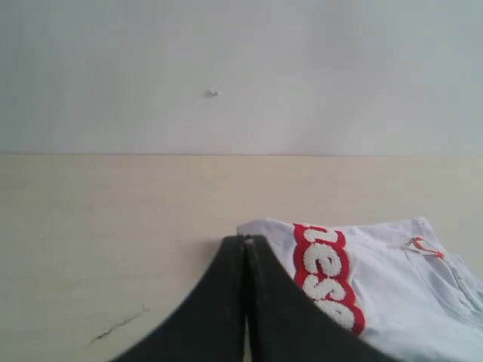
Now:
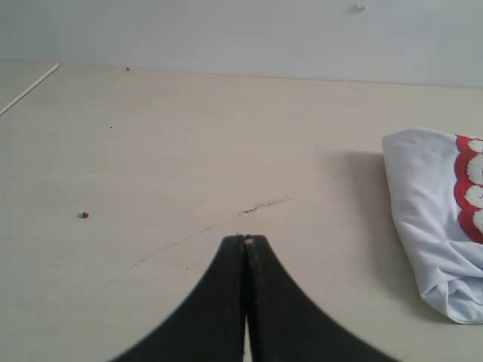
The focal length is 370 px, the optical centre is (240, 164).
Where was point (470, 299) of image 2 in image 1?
out of view
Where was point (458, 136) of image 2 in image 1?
[295, 226]
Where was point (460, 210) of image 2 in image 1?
hidden
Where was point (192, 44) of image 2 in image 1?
[42, 126]
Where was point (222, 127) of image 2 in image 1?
[76, 225]
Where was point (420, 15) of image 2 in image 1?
[265, 99]
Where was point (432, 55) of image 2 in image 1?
[278, 131]
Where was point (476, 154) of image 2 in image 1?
[310, 244]
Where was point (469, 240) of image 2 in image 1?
hidden
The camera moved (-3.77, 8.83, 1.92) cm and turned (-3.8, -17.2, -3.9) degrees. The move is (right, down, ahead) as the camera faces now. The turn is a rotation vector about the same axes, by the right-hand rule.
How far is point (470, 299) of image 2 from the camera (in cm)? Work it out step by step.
Match in image 1: out of view, so can't triangulate
Depth by eye ≈ 29.6 cm
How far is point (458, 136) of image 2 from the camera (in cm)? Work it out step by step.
Match in image 1: (295, 226)
Lens distortion: small
With the camera's turn undone = (295, 226) rotated by (3.8, 17.2, 3.9) degrees = (412, 213)
Parallax in y = 213 − 136 = 77 px
Pixels from centre = 213 − 164 = 49 px
Depth = (focal length × move down − pixels from centre × move ahead) / parallax = (370 × 8.83 − 49 × 1.92) / 77 = (3267.1 − 94.08) / 77 = 3173.02 / 77 = 41.2 cm
